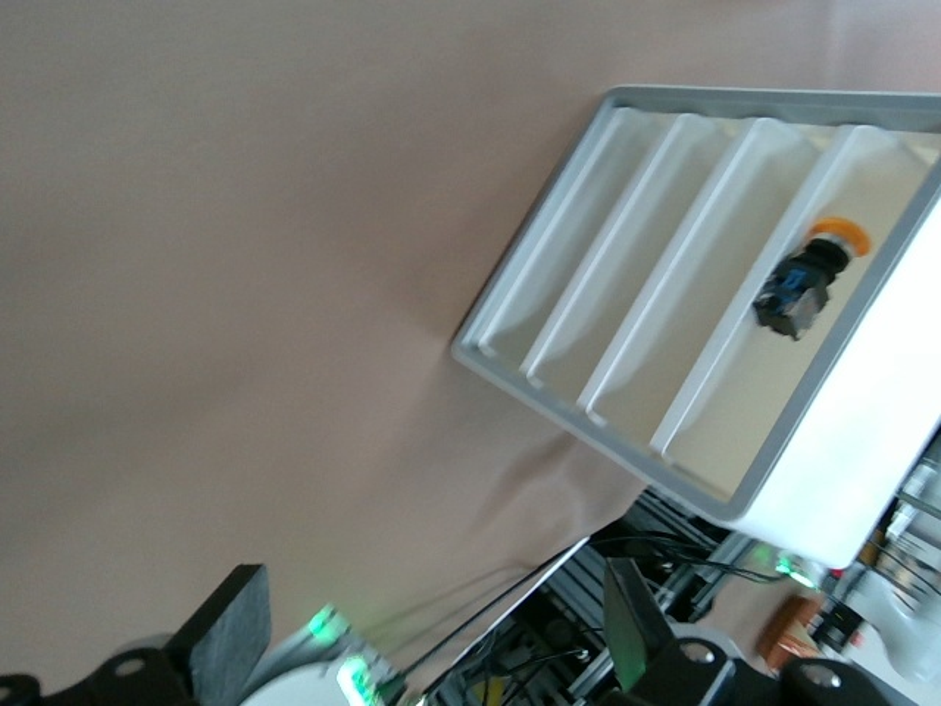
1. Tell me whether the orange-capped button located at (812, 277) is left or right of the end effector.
Easy: right.
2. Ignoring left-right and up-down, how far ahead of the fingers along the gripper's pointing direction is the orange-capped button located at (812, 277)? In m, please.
About 0.207 m, forward only.
